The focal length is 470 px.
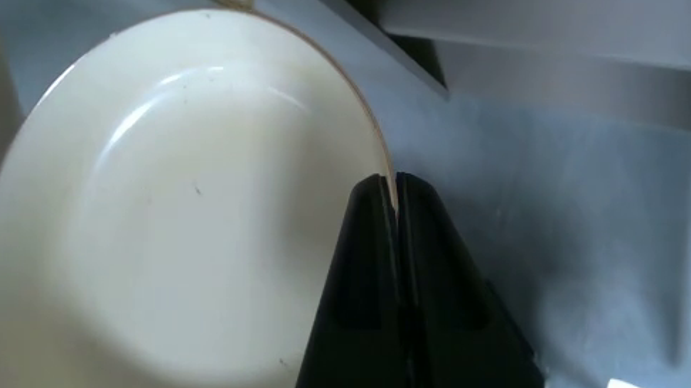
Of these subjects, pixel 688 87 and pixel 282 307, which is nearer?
pixel 282 307

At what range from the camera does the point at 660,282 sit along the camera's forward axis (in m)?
0.718

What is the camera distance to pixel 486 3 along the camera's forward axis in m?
0.474

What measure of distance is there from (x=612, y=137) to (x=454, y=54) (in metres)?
0.289

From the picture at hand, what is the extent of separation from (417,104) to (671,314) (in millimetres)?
564

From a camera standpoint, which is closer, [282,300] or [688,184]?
[282,300]

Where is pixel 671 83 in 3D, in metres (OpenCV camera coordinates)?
(0.441, -0.150, 0.611)

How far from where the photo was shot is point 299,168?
16.5cm

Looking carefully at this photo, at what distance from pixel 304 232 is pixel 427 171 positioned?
0.775m

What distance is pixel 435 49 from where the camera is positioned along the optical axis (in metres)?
0.777

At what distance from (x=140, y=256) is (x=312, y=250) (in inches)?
2.81

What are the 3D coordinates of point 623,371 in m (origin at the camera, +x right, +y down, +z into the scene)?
(0.466, 0.298, 0.753)

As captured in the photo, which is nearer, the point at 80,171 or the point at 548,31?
the point at 80,171

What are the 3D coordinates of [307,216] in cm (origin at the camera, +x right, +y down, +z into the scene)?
(-1.3, 0.8, 16.3)

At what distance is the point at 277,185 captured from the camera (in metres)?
0.168

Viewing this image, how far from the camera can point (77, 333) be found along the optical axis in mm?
177

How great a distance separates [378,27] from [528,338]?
61.9 centimetres

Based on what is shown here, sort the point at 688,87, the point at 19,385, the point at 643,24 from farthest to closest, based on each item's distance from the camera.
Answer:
1. the point at 688,87
2. the point at 643,24
3. the point at 19,385

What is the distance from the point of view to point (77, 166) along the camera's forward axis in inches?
7.32

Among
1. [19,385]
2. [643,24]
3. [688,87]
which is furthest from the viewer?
[688,87]

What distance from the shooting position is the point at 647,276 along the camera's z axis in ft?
2.388

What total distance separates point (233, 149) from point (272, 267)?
0.152 ft

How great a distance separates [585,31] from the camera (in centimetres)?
42.9
